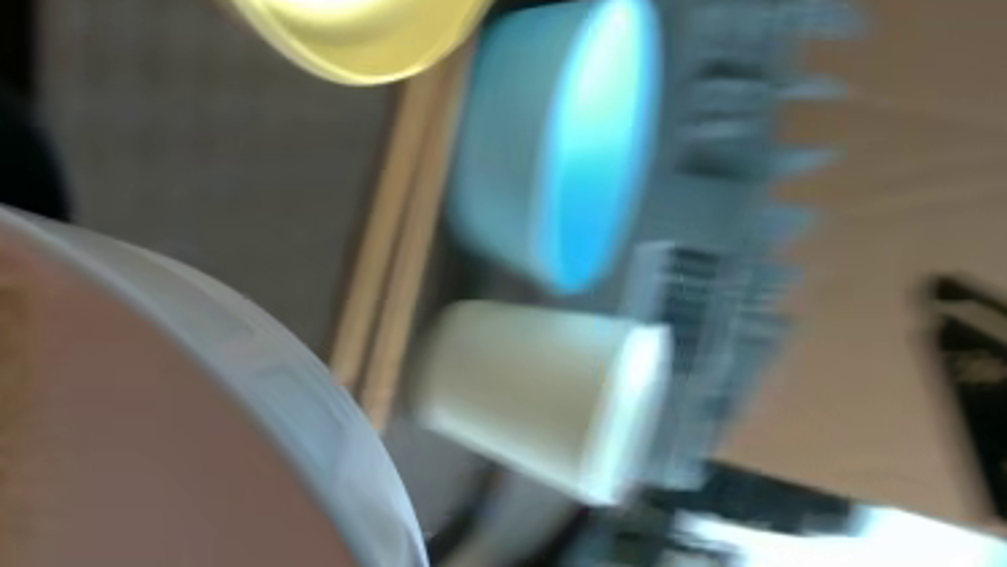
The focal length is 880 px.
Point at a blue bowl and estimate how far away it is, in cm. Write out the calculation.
Location: (562, 106)
Edges: (529, 276), (584, 1)
Size in pixels = √((584 − 529)² + (276 − 1)²) = 280 px
Real size ≈ 10.2 cm
Depth = focal length × real size ÷ size in pixels = 880 × 10.2 ÷ 280 = 32.1 cm
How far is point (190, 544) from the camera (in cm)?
11.4
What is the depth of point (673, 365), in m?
0.444
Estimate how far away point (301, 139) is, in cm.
25.9
